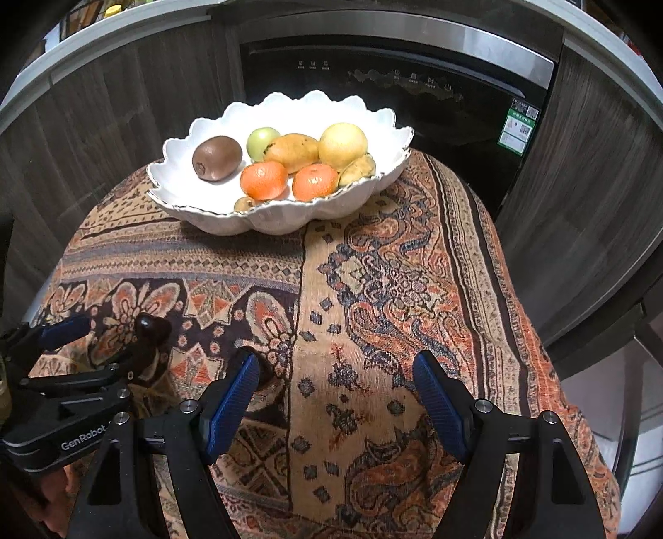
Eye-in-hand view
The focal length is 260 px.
(1) What's the camera depth reading for the dark appliance at pixel [394, 83]? No need to be exact.
Solution: approx. 310 mm
(2) If you measured from the camera, how much farther would the surface at [457, 111] be than the surface at [534, 348]? No need to be exact.
Solution: approx. 130 mm
(3) Given the surface at [284, 283] and the surface at [375, 443], return the one farther from the camera.
Solution: the surface at [284, 283]
